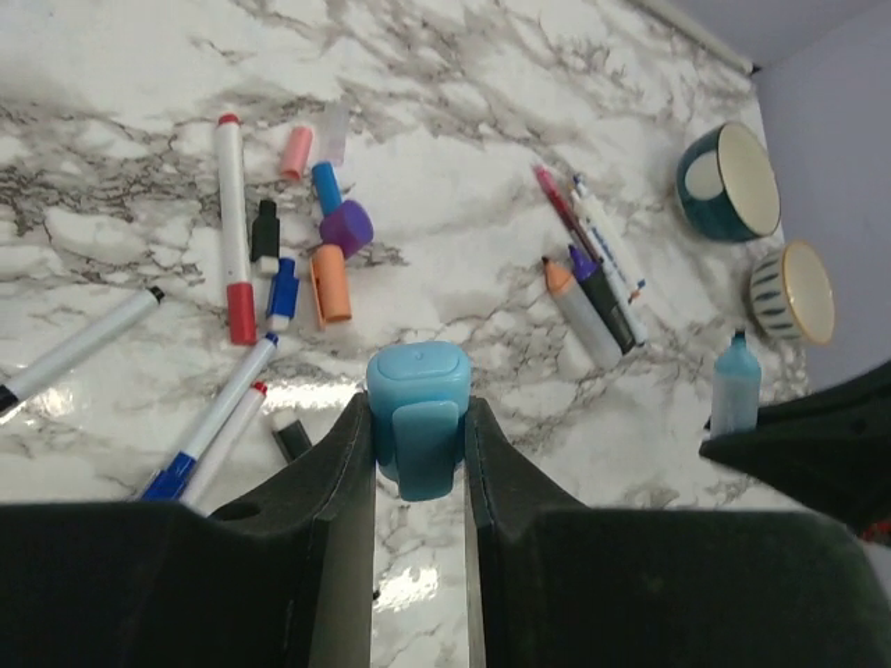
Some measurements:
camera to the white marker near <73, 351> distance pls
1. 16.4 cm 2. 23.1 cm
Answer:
2. 23.1 cm
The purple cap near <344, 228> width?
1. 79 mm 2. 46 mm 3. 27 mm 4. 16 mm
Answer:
3. 27 mm
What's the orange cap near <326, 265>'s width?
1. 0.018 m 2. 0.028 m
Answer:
1. 0.018 m
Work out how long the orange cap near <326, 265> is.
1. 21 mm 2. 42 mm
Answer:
2. 42 mm
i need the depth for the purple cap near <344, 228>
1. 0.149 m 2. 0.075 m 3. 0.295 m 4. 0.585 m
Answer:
3. 0.295 m
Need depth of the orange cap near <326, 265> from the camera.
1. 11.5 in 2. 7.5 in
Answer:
1. 11.5 in
